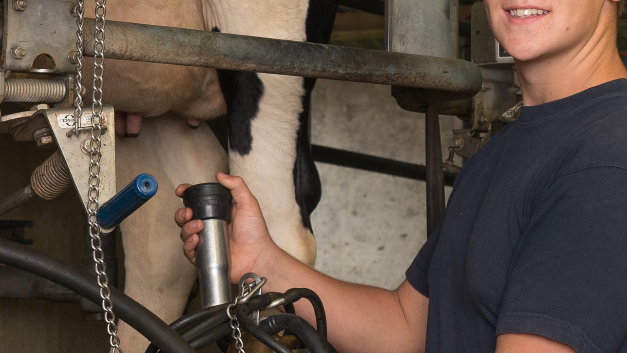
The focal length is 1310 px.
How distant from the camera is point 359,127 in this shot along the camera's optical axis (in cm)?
838

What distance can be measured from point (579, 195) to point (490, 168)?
0.23 meters

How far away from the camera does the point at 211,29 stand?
2.39 metres

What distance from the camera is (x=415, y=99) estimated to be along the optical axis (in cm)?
216

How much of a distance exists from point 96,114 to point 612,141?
22.5 inches

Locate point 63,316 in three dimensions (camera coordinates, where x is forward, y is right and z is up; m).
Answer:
(3.23, -0.62, -0.34)

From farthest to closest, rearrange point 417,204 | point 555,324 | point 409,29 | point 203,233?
point 417,204
point 409,29
point 203,233
point 555,324

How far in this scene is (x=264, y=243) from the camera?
1.65 meters

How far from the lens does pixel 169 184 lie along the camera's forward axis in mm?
2835

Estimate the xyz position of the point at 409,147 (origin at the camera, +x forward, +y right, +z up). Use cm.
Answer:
(826, 61, 19)

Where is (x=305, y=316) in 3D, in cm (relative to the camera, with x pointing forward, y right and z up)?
(167, -1, -18)

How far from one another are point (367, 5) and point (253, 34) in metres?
1.20

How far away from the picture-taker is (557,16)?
4.56 ft

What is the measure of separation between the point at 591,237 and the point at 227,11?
119 centimetres

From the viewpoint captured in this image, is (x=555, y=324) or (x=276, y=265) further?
(x=276, y=265)

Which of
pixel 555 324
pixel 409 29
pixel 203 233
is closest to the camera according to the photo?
pixel 555 324

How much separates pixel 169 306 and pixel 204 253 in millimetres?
1336

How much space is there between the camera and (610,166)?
128 centimetres

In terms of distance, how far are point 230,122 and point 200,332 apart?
987mm

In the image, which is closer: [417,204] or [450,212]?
[450,212]

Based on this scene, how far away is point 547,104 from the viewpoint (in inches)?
56.5

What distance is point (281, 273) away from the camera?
5.41 ft

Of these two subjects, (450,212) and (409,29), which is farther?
(409,29)
